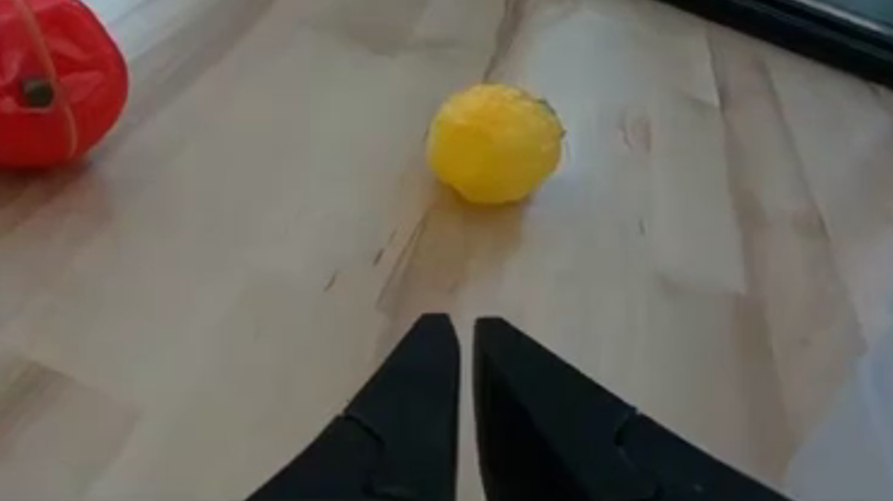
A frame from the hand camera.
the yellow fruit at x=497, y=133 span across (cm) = 4.6
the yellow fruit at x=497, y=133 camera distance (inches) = 11.3
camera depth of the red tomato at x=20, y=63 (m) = 0.226
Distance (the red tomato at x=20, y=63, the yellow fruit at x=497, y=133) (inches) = 6.3
